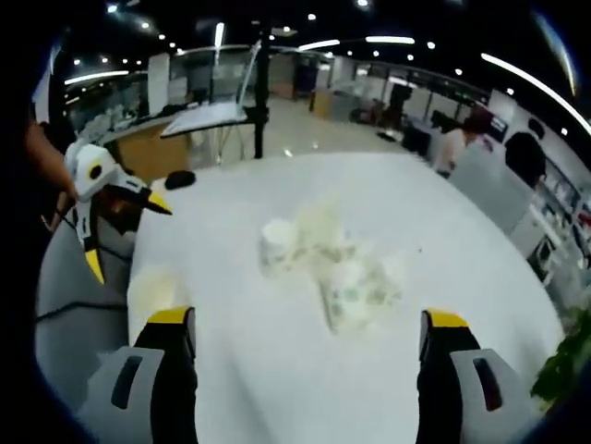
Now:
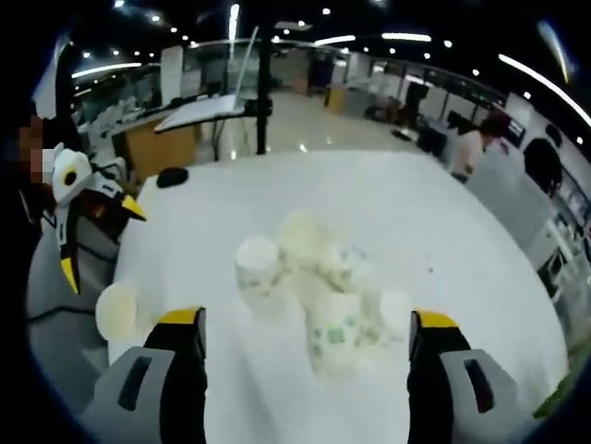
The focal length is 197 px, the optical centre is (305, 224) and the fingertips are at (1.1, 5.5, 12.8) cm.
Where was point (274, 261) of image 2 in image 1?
[295, 240]
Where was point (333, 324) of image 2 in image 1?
[348, 286]
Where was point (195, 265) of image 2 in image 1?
[214, 254]
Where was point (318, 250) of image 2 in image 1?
[328, 231]
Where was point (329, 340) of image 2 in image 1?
[345, 299]
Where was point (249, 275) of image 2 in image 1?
[276, 251]
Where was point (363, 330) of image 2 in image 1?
[371, 292]
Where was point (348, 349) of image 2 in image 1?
[361, 306]
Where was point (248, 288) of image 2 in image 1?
[274, 263]
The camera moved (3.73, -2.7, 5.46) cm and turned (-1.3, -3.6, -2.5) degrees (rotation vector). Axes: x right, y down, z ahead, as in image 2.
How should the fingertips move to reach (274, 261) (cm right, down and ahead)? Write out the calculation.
Match in image 1: (295, 240)
Lens distortion: small
With the camera's turn undone = (295, 240) rotated by (1.3, 3.6, 2.5) degrees = (307, 235)
Shift in x = 307 - 274 = 33 px
Pixels from centre = 307 - 305 = 2 px
Depth = (focal length * move right - pixels from centre * move ahead) / shift = (197 * 3.73 - 2 * 5.46) / 33 = (734.81 - 10.92) / 33 = 723.89 / 33 = 21.9 cm
Right of the camera = (x - centre x) * depth / focal length = (274 - 305) * 21.9 / 197 = -3.4 cm
Down from the camera = (y - centre y) * depth / focal length = (261 - 224) * 21.9 / 197 = 4.1 cm
Offset = (right, down, depth) - fingertips = (-3.4, 4.1, 21.9) - (1.1, 5.5, 12.8) = (-4.5, -1.4, 9.1) cm
If I closed now, would that point be between the fingertips? no
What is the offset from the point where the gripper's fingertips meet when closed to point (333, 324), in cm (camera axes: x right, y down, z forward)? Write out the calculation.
Match in image 1: (348, 286)
Lens distortion: too large to triangulate
Estimated depth ≈ 18.5 cm
Right of the camera ≈ 3.0 cm
Down from the camera ≈ 10.4 cm
Offset = (right, down, depth) - fingertips = (3.0, 10.4, 18.5) - (1.1, 5.5, 12.8) = (1.9, 4.9, 5.7) cm
If I closed now, would that point be between the fingertips? no
